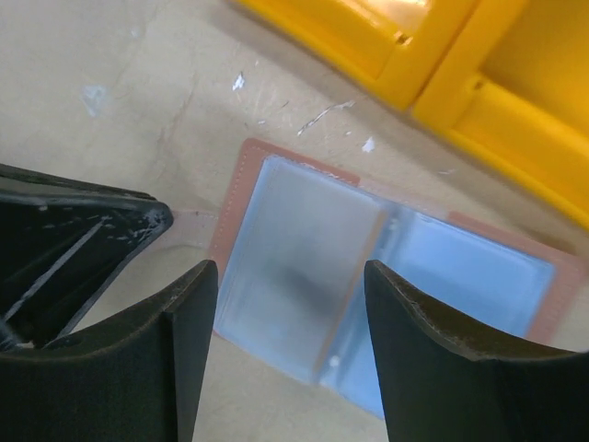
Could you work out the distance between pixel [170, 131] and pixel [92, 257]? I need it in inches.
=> 3.1in
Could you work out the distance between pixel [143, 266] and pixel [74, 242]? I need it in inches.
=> 2.8in
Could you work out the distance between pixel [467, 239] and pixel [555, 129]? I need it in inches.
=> 2.5in
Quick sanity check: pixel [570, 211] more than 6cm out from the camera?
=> yes
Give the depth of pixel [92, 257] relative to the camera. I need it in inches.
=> 6.3in
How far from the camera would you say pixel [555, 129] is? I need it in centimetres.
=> 12.8cm
